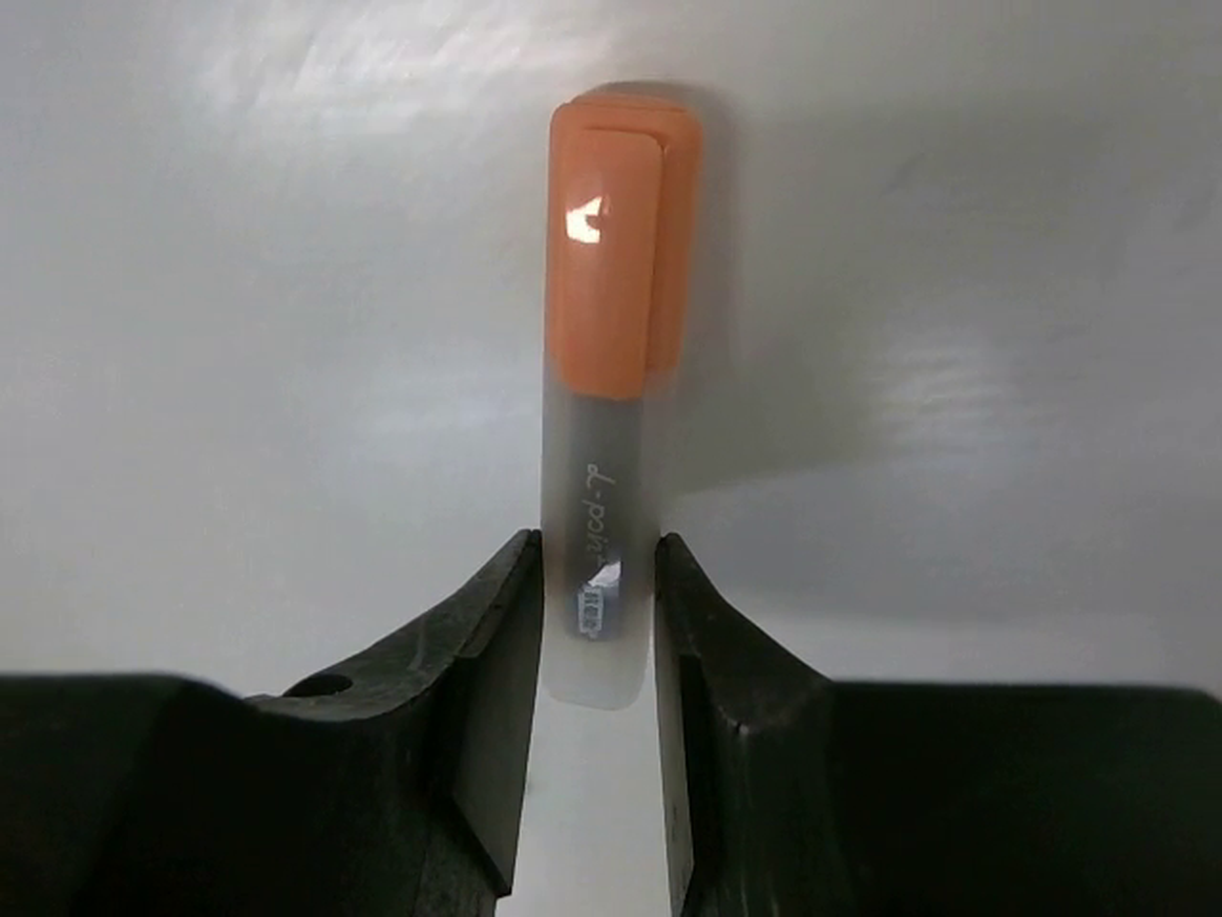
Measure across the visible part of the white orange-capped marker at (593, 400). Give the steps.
True size ≈ 2.1 cm
Edges: (545, 398), (665, 403)
Apparent size = sqrt((665 - 545)^2 + (403 - 398)^2) = 120 px
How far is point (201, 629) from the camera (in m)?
0.200
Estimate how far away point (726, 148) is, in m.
0.121
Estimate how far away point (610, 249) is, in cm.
11.3
